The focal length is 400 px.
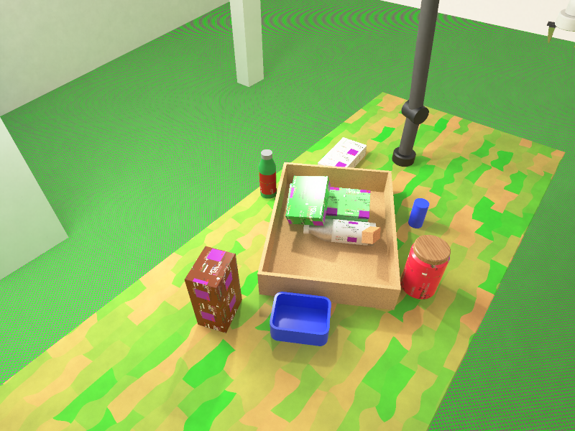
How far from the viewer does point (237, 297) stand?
84.9 centimetres

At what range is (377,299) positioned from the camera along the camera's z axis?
848 millimetres

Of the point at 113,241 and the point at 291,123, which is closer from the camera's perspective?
the point at 113,241

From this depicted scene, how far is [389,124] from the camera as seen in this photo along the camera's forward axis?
4.628 ft

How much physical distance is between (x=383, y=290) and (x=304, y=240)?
0.261m

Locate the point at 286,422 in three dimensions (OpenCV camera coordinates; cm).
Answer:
(-0.2, 36.7, 70.4)

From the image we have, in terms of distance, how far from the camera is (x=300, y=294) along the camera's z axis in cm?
84.2

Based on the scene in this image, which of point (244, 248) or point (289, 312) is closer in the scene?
point (289, 312)

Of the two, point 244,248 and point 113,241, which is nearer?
point 244,248

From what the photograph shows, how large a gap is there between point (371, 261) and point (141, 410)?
578 mm

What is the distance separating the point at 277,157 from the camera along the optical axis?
261.8cm

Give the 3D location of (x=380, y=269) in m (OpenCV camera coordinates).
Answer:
(0.221, 0.129, 0.943)

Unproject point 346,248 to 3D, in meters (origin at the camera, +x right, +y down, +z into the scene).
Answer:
(0.146, 0.082, 0.991)

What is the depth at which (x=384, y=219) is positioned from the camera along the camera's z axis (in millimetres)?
1064

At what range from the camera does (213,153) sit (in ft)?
8.705

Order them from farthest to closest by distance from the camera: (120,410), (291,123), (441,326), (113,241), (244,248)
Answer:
(291,123), (113,241), (244,248), (441,326), (120,410)

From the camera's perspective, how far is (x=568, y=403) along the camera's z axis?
4.915 feet

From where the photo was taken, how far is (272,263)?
95.7 centimetres

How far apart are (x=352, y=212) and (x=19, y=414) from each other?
0.793 metres

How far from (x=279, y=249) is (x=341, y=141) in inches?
18.40

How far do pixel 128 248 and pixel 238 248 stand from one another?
4.178 feet

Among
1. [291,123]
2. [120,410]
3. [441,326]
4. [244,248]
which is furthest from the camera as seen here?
[291,123]

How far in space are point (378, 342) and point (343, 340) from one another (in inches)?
2.83
